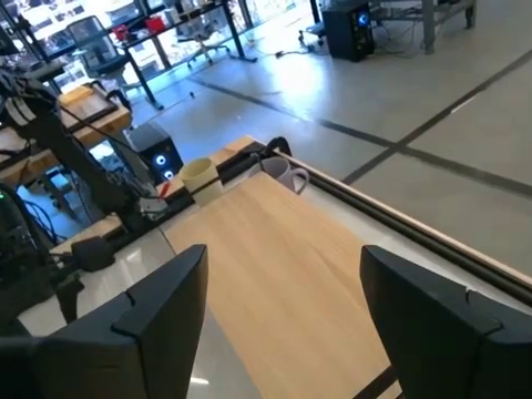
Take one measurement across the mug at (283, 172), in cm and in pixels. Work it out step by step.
Physical span ≈ 11.3 cm
Endpoints: (257, 163), (307, 182)
Span in the image = √((307 − 257)² + (182 − 163)²) = 53 px
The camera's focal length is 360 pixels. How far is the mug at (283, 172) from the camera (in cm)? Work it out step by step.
Depth = focal length × physical span / span in the image = 360 × 11.3 / 53 = 76.8 cm
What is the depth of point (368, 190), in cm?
215.6
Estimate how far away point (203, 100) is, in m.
4.341
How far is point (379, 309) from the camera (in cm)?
9.5
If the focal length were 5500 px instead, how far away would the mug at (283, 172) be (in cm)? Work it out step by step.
Depth = focal length × physical span / span in the image = 5500 × 11.3 / 53 = 1172.6 cm
